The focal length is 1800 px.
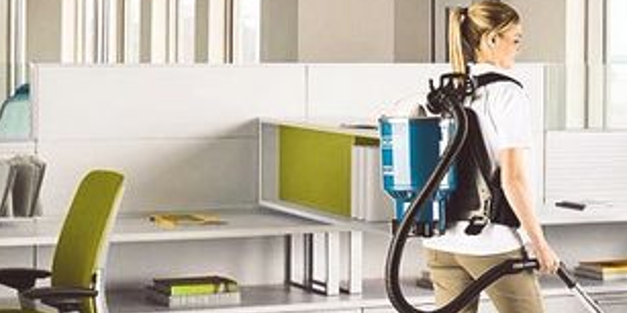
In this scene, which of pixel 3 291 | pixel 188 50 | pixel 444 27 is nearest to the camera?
pixel 3 291

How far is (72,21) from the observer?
16.2m

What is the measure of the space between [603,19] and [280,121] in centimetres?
402

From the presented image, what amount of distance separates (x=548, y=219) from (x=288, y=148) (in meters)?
0.98

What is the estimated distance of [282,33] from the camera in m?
10.9

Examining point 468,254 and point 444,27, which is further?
point 444,27

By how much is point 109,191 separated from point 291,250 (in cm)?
162

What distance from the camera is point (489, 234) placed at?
4755 millimetres

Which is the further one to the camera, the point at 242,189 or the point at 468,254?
the point at 242,189

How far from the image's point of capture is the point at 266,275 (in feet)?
22.0

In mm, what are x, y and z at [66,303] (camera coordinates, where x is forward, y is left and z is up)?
(4986, 684, -407)

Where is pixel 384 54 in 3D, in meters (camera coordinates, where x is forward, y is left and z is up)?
(11.00, -0.44, 0.62)

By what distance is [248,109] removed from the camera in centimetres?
664

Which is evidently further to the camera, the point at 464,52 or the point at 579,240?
the point at 579,240

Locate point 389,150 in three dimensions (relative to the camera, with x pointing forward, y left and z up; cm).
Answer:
(466, -20, 2)

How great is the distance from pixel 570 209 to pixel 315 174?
1.08 metres

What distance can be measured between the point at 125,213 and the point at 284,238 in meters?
0.61

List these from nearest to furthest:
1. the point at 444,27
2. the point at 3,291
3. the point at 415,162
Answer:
the point at 415,162 < the point at 3,291 < the point at 444,27

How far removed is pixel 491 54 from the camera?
15.9 ft

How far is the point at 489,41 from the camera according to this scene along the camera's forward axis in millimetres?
4821

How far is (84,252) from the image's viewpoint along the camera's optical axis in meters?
5.18

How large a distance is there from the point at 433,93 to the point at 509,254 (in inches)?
18.8

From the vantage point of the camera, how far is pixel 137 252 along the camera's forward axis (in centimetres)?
649
